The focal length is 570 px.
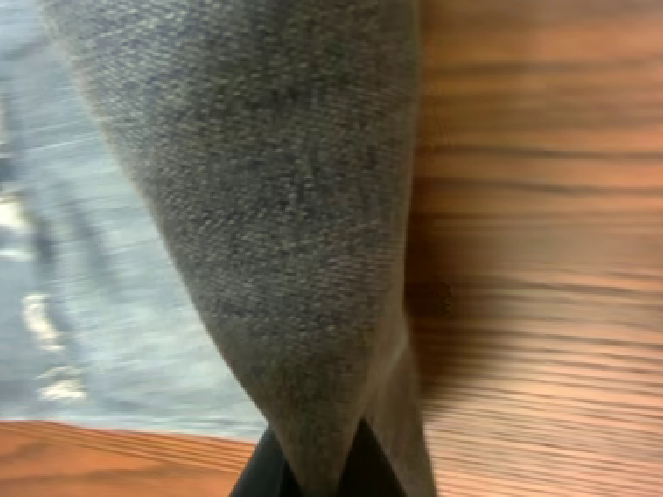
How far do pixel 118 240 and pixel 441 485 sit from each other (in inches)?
5.77

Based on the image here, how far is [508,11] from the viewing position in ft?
0.467

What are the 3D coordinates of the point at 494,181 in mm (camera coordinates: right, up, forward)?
(45, 19, 159)

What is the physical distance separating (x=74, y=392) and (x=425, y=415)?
0.155 meters

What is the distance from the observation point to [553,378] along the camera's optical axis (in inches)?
6.90

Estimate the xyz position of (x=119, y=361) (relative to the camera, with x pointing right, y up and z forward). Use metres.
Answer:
(-0.087, -0.046, 0.230)

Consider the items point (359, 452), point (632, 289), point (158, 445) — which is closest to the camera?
point (359, 452)

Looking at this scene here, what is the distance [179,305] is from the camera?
0.688ft

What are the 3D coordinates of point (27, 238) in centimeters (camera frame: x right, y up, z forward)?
(-12.0, 0.4, 22.0)

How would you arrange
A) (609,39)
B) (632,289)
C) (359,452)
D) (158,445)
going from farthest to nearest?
(158,445) → (632,289) → (609,39) → (359,452)

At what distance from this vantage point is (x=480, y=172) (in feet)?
0.522

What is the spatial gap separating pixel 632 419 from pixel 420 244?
8.2 centimetres

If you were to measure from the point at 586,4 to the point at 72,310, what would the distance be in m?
0.208

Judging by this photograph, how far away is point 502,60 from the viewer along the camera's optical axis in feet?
0.482

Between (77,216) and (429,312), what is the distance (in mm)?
132

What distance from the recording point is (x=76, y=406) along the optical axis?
252 mm

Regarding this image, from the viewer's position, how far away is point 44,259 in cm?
22.2

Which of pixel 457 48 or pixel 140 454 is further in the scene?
pixel 140 454

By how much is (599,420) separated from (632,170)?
0.078 metres

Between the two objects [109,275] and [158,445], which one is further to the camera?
[158,445]

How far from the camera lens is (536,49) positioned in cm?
14.4

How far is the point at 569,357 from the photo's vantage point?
171 millimetres
